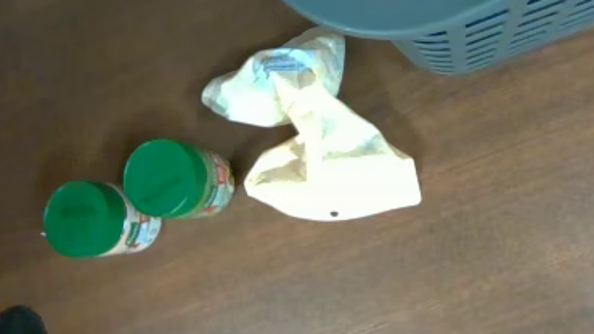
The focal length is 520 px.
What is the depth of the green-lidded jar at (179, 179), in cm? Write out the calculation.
Actual size ≈ 9.2 cm
Opposite edges: (124, 179), (231, 179)
Size in the image = 231 − 124 = 107 px
Depth = focal length × actual size ÷ size in the image = 520 × 9.2 ÷ 107 = 44.7 cm
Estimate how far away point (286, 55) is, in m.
0.465
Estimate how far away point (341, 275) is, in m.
0.477
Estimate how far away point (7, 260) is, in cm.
55.6
